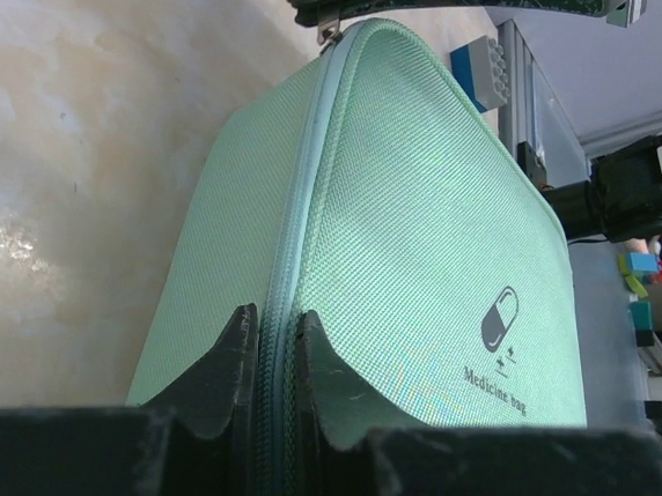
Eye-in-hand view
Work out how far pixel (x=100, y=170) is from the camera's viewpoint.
Looks like 195mm.

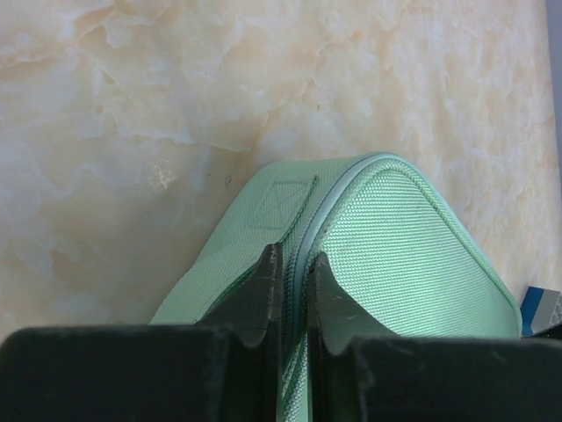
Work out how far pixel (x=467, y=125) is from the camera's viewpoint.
Looks like 387mm.

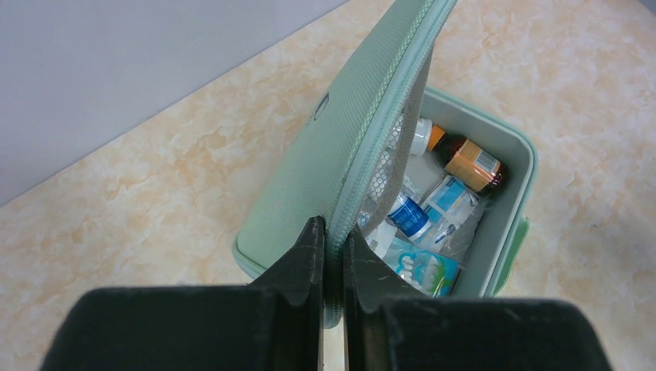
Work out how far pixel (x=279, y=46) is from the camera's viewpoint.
Looks like 479mm.

